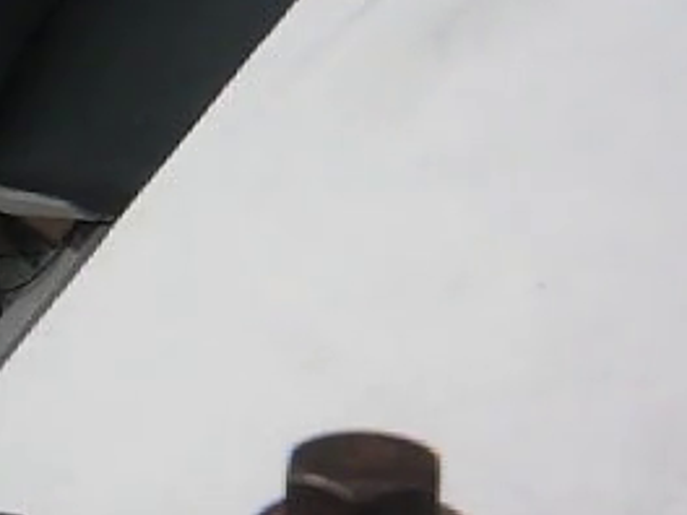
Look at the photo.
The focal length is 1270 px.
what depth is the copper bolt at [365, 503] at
4.3 in.

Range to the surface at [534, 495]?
Roughly 18.6 in.

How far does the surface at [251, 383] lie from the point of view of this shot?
23.0 in or so.

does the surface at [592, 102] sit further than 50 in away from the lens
no

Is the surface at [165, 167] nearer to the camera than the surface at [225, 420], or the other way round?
The surface at [225, 420] is closest.

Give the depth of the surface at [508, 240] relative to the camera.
Depth: 21.6 in.

